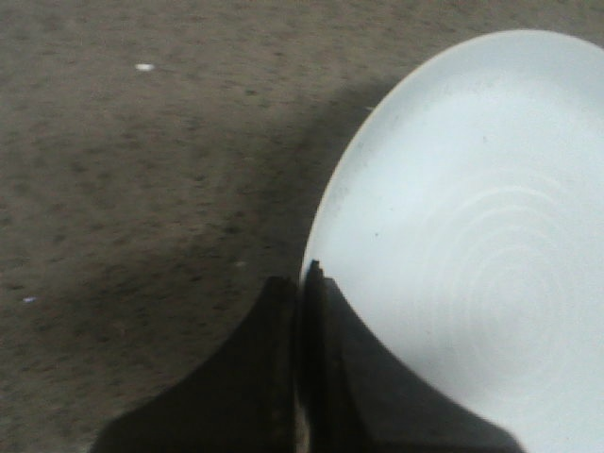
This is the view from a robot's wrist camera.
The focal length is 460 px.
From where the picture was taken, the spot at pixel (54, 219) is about 0.185 m away.
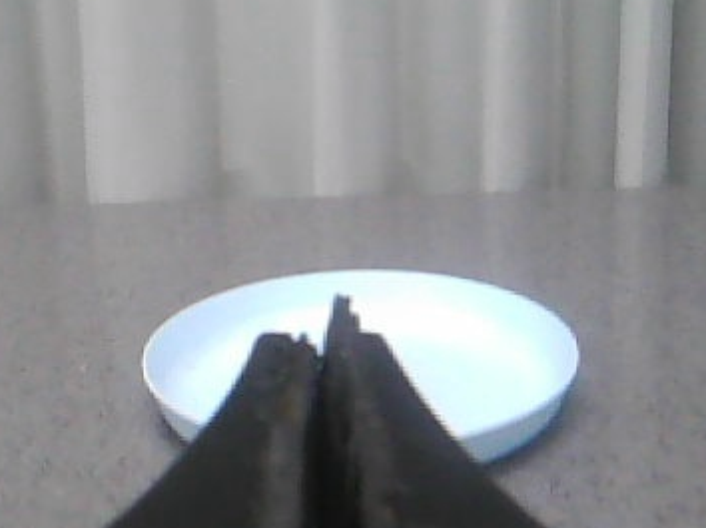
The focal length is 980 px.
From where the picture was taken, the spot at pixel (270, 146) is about 0.773 m away.
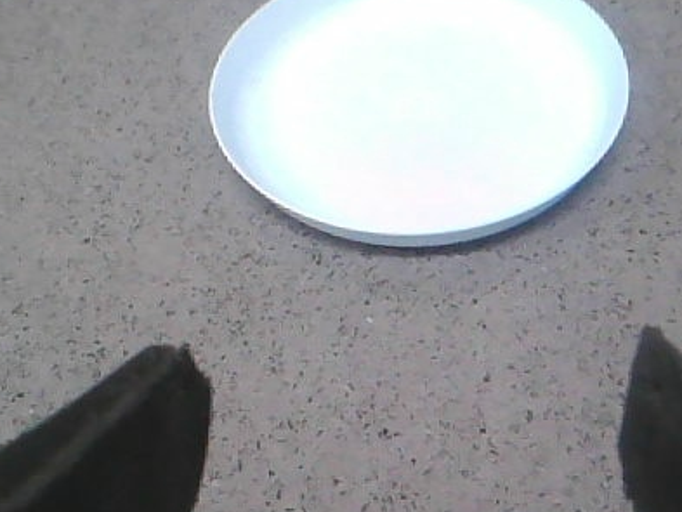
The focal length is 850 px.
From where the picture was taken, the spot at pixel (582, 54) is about 0.385 m away.
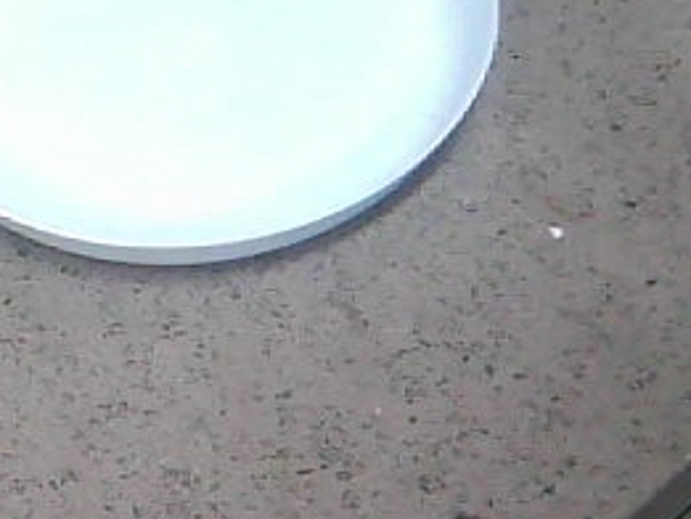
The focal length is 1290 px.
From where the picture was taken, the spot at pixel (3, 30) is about 0.391 m away.
